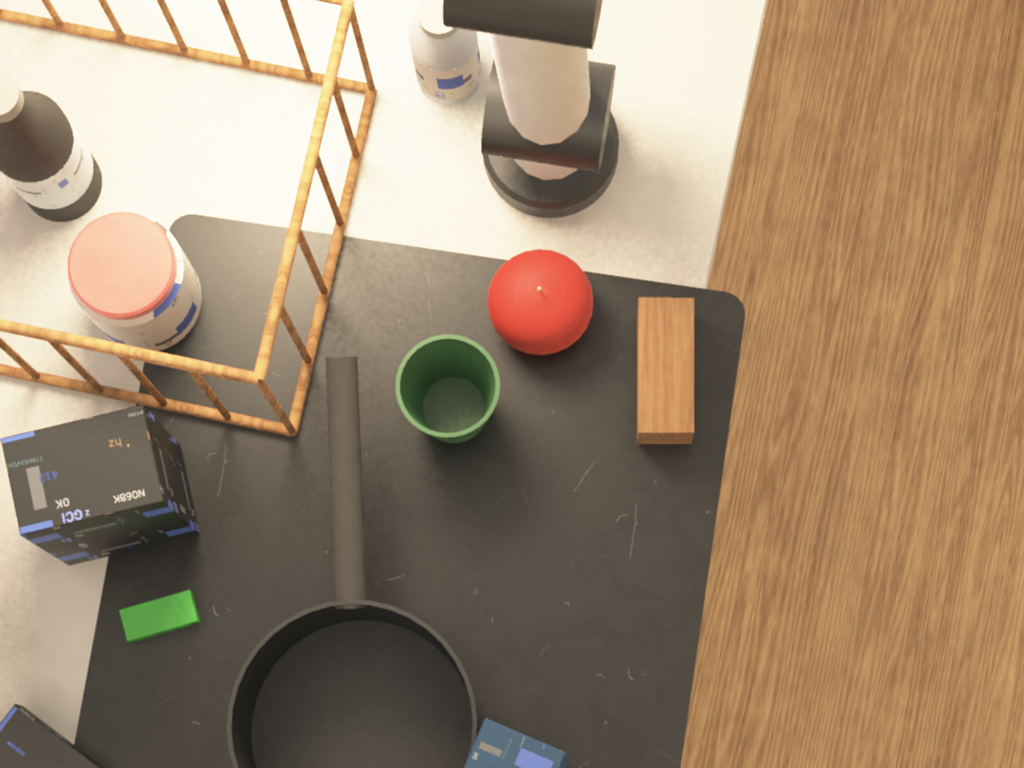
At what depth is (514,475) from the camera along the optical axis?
6.409ft

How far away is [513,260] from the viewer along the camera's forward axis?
1.926 metres

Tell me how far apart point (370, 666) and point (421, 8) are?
0.467 m

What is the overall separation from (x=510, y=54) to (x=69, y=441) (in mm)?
425

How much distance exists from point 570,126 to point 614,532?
309 millimetres

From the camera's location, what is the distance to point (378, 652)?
6.328 ft

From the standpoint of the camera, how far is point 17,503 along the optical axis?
1782 mm

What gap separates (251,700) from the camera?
1.903 metres

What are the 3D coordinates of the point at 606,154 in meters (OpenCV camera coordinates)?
(0.069, -0.167, 1.960)

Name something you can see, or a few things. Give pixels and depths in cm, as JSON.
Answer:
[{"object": "box", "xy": [100, 486], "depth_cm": 178.3}, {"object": "cup", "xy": [448, 387], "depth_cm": 196.2}]

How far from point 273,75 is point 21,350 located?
276 millimetres

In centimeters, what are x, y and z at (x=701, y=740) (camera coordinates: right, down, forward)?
(18.0, 33.9, 257.0)

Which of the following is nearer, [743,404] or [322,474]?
[322,474]

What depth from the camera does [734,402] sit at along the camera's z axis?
2628mm

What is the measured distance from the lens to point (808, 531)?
2603 mm

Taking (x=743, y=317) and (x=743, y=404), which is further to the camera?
(x=743, y=404)

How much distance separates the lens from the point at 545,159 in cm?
187.1

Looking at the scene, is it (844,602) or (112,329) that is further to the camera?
(844,602)
